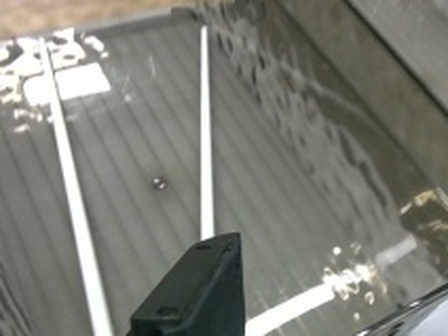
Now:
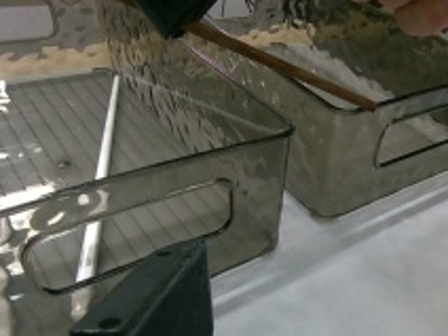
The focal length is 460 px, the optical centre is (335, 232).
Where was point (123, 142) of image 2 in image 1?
[222, 144]
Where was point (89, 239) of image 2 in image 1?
hidden
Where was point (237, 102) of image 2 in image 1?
[398, 171]
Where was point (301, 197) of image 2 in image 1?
[436, 252]
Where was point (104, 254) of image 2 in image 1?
hidden
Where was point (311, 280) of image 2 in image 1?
out of view
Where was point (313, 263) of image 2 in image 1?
out of view
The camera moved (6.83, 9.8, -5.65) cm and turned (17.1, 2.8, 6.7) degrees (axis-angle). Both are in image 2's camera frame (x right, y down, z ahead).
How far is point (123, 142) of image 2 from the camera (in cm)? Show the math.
In image 1: (222, 144)
Lens distortion: small
Without the rotation = (222, 144) rotated by (-17.1, -2.8, -6.7) degrees = (197, 297)
Disparity in y = 297 - 142 = 155 px
Pixels from centre = 297 - 232 = 65 px
Depth = (focal length * move down - pixels from centre * move ahead) / disparity = (460 * 9.8 - 65 * (-5.65)) / 155 = (4508 - (-367.25)) / 155 = 4875.25 / 155 = 31.5 cm
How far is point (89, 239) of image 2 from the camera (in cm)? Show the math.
In image 1: hidden, so can't triangulate
Depth by eye ~ 23.1 cm
